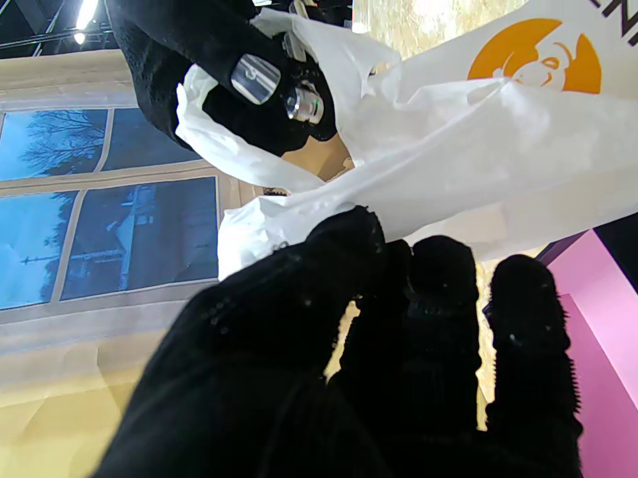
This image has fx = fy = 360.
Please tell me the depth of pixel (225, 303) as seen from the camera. approx. 0.068 m
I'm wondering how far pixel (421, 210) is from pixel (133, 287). approx. 0.536 m
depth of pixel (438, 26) approx. 0.420 m
